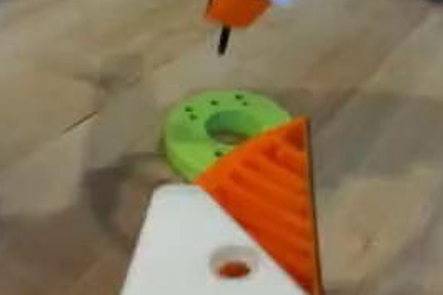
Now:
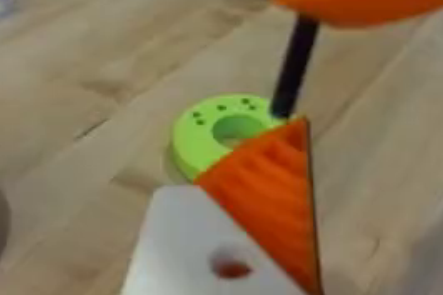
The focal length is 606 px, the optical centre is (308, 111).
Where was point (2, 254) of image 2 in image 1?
out of view
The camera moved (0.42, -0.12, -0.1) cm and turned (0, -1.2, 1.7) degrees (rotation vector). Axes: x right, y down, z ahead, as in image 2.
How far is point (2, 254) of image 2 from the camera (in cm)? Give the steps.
Match in image 1: out of view, so can't triangulate
Depth: about 33.2 cm
